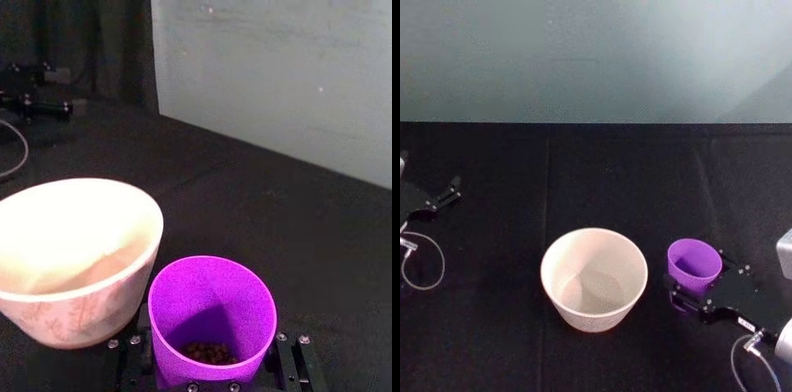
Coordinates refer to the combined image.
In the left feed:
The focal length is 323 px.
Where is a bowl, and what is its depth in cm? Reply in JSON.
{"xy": [60, 256], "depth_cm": 27.9}
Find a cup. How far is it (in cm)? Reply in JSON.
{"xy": [212, 315], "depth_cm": 16.9}
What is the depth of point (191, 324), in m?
0.171
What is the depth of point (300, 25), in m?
0.684
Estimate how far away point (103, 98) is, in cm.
73.4
